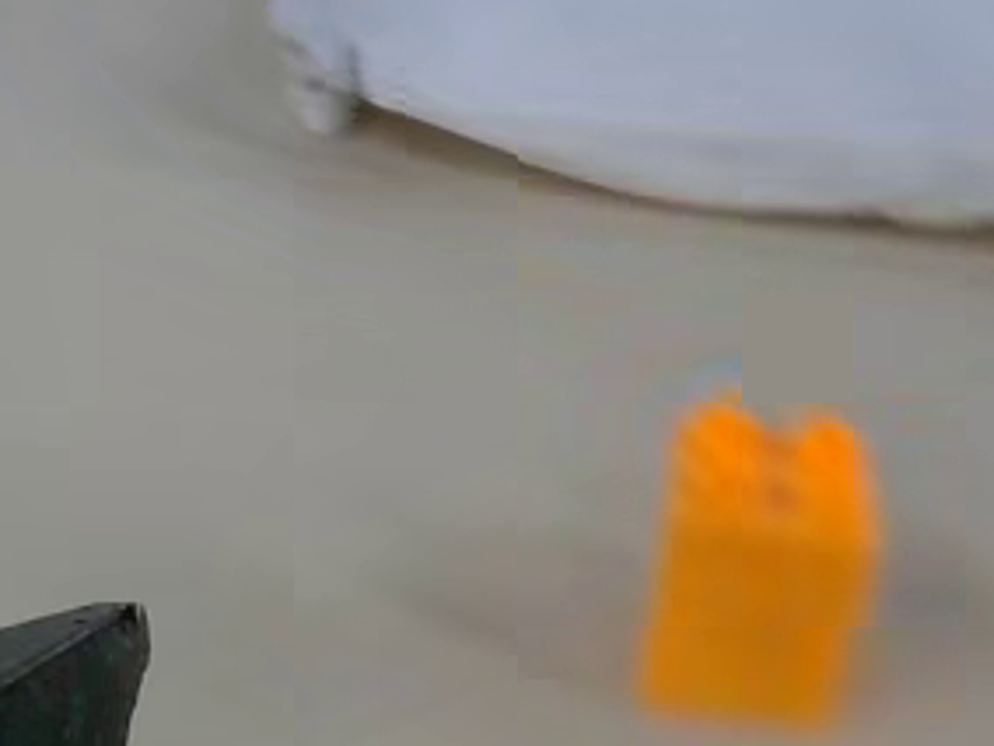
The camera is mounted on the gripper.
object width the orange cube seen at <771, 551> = 3.2 cm
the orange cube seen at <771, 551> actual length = 4.9 cm
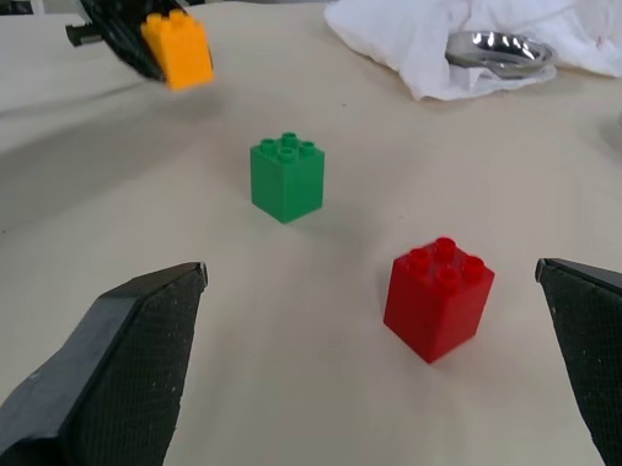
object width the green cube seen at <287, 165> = 4.3 cm
